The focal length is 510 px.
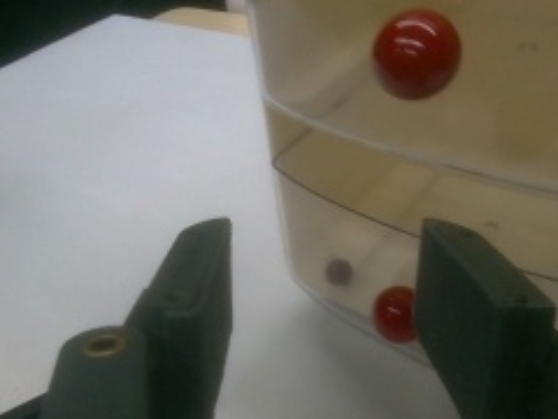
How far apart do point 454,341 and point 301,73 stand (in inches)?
4.22

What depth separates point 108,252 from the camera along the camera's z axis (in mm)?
278

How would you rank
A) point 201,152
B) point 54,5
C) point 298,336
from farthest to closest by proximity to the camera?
point 54,5 > point 201,152 > point 298,336

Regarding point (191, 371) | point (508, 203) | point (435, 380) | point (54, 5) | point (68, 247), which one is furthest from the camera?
point (54, 5)

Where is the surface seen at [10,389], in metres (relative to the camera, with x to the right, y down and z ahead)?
(-0.116, 0.078, 0.216)

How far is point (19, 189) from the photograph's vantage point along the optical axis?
337 millimetres

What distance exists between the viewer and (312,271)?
0.212 m

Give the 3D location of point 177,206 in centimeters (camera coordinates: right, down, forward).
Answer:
(-6.0, -0.2, 30.3)

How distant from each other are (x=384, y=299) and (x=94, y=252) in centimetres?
18.3

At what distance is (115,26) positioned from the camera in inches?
22.15

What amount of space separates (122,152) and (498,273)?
31.9 cm

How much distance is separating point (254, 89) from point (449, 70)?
32.5cm

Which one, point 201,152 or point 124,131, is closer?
point 201,152

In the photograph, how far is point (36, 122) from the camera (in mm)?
408

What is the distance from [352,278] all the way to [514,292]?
0.141m

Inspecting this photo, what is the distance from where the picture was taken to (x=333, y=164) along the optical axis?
0.216 metres

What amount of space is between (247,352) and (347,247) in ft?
0.208

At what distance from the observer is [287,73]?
16.1 centimetres

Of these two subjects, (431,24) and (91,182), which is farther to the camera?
(91,182)

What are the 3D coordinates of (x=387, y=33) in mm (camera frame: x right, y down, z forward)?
(21, -35, 100)

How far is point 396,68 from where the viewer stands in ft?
0.326

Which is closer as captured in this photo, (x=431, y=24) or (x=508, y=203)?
(x=431, y=24)

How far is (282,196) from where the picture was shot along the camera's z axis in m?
0.197
